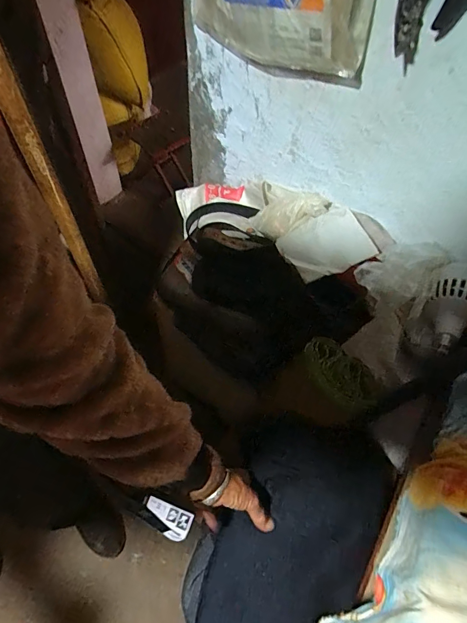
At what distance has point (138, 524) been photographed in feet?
3.313

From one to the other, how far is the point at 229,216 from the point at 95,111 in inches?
40.74

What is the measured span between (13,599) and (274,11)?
1.333 m

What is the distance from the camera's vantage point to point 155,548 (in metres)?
0.981

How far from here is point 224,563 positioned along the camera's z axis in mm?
537

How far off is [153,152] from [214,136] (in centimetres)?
109.4

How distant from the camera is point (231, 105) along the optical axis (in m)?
0.685

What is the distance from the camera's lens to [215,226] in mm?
767

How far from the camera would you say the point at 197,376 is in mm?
789

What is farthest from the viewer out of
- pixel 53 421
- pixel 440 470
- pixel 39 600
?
pixel 39 600

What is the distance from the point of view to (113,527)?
0.990m

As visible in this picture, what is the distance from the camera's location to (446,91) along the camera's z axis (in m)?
0.480

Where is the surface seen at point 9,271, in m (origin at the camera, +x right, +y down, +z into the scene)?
(-0.116, -0.021, 0.190)

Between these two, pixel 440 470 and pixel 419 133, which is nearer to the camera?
pixel 440 470

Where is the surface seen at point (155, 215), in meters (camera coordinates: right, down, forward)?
(-0.401, -0.488, 1.879)

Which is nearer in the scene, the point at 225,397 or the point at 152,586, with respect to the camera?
the point at 225,397

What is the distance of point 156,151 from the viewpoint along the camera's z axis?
172.2 cm

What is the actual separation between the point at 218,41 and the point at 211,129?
17.3 centimetres

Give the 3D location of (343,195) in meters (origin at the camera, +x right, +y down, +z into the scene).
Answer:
(0.205, -0.216, 0.686)

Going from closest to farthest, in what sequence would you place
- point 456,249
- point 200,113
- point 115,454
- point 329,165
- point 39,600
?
point 115,454, point 456,249, point 329,165, point 200,113, point 39,600

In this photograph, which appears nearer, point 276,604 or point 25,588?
point 276,604

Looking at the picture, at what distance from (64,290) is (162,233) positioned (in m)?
1.717

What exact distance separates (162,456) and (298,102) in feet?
1.897
